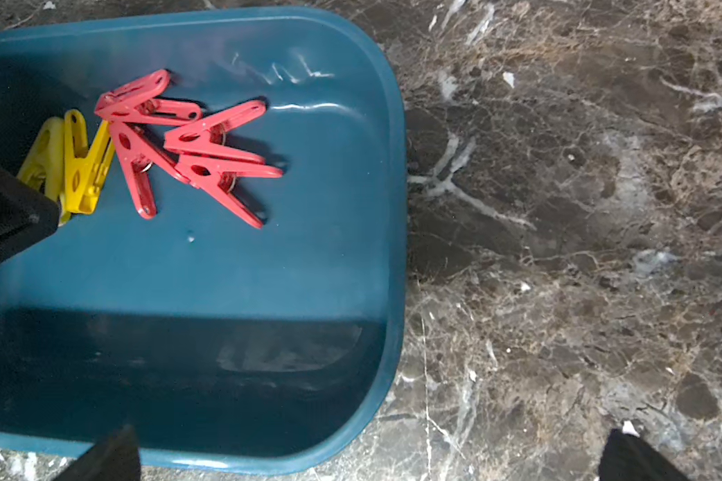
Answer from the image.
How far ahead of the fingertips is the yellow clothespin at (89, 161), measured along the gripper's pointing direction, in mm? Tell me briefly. About 170 millimeters along the axis.
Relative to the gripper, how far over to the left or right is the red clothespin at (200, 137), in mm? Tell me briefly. Estimate: 89 millimeters left.
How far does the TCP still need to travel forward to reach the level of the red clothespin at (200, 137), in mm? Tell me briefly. 167 millimeters more.
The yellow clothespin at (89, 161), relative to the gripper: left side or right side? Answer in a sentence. I'm going with left.
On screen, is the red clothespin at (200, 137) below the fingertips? No.
